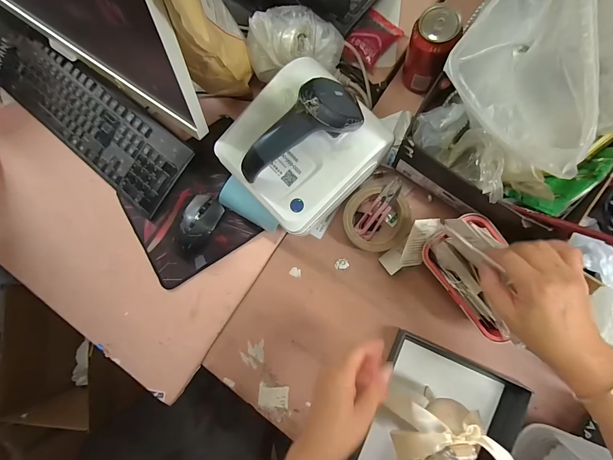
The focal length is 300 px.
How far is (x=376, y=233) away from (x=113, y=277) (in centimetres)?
47.1

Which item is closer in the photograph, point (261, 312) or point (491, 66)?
point (491, 66)

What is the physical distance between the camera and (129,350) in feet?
1.755

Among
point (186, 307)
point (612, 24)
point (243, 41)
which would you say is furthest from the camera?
point (186, 307)

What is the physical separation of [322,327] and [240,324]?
0.141m

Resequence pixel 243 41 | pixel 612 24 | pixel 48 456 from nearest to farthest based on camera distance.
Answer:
pixel 612 24
pixel 243 41
pixel 48 456

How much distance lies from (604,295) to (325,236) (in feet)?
1.151

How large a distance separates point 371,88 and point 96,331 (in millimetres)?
644

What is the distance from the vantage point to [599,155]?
35.4 centimetres

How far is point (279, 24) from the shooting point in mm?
463

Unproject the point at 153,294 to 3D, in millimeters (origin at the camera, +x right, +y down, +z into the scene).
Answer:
(-273, 116, 533)

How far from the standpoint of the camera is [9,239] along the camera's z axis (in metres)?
0.555

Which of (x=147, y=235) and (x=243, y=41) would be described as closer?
(x=243, y=41)

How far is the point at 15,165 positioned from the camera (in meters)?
0.593

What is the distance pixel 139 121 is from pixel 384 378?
0.562m

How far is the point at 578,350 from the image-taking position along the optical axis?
26.7 centimetres

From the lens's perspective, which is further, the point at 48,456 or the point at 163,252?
the point at 48,456

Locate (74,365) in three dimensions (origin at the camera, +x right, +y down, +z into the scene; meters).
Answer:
(-0.825, 0.484, 1.059)

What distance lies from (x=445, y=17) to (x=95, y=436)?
1.593 m

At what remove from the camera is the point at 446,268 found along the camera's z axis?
1.375ft

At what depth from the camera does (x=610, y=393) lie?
0.260 metres

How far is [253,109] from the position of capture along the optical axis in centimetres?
40.3

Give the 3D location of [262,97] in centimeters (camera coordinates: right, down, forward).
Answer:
(-5.8, -17.4, 39.7)
